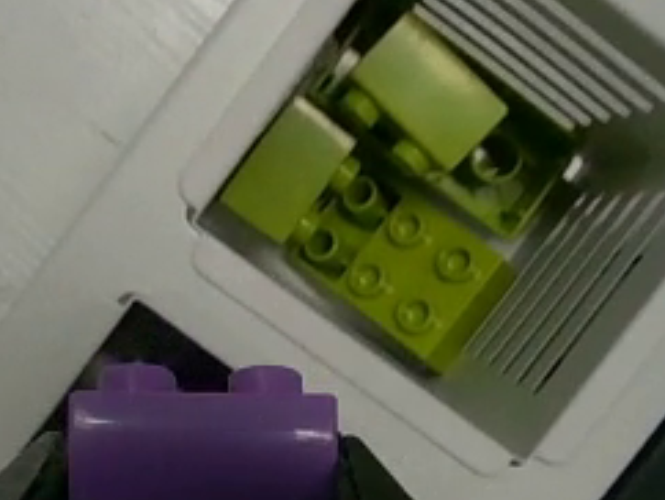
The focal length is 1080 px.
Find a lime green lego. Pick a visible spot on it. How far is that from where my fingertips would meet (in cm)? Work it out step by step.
Where the fingertips would meet: at (205, 457), depth ≈ 14.9 cm
Lime green lego: at (300, 149), depth ≈ 25.9 cm
Forward = object depth - fingertip depth = 25.9 - 14.9 = 11.0 cm
Right of the fingertips ≈ 1.8 cm
Down from the fingertips ≈ -6.2 cm
Distance = sqrt(forward^2 + right^2 + down^2) = sqrt(11.0^2 + 1.8^2 + (-6.2)^2) = 12.8 cm
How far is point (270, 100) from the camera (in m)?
0.19
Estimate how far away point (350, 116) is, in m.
0.25
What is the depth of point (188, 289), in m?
0.19
